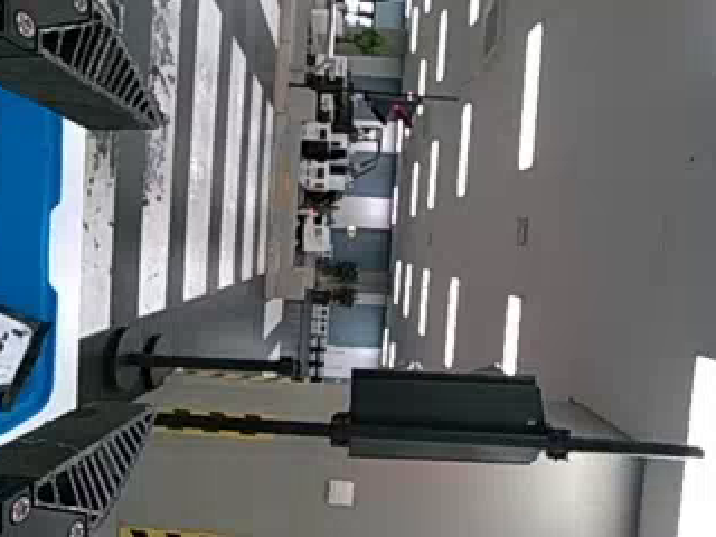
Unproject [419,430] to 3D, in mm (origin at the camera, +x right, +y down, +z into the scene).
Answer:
(217, 581, 1743)

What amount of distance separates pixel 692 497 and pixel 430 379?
4.346ft

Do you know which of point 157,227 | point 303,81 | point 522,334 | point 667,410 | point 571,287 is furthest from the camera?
point 303,81

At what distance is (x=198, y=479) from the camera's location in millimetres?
2488

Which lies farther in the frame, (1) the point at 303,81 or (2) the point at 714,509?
(1) the point at 303,81

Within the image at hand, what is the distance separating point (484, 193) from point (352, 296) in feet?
23.696

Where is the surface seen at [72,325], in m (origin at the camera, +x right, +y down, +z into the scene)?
(-0.414, 0.083, 0.678)

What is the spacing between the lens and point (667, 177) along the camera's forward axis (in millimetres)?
2534

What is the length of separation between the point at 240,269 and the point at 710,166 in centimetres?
412.5

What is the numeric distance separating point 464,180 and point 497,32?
1.864 meters

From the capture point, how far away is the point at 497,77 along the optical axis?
568.3 cm

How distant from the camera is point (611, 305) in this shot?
2971 mm

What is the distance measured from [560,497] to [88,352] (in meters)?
2.424

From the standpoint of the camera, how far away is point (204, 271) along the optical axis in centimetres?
382.8

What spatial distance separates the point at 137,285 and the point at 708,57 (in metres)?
3.037

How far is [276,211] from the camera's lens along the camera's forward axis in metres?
7.470

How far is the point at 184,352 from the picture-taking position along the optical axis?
11.414ft

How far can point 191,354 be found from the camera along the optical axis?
11.992 feet

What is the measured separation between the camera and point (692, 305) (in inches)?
89.43

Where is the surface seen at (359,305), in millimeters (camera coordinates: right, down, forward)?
(9, 968, 12720)

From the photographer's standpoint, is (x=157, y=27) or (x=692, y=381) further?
(x=157, y=27)

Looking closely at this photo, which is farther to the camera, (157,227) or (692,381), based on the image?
(157,227)

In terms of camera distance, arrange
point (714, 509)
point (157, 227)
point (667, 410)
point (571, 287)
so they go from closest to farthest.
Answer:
point (714, 509), point (667, 410), point (157, 227), point (571, 287)
